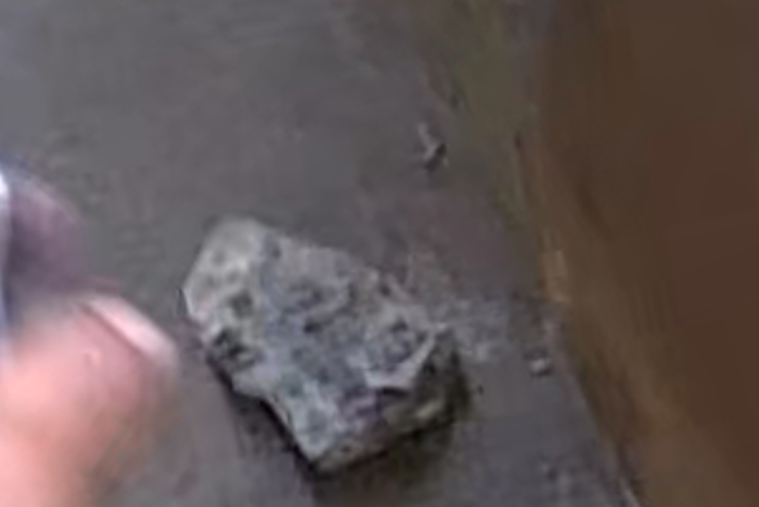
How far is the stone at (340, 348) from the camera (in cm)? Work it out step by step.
Edges: (215, 227), (427, 434)
Real span ≈ 20.8 cm
Span in pixels = sqrt((427 - 215)^2 + (434 - 227)^2) = 296 px
Focal length ≈ 1920 px
Depth = focal length * real span / span in pixels = 1920 * 20.8 / 296 = 134.9 cm
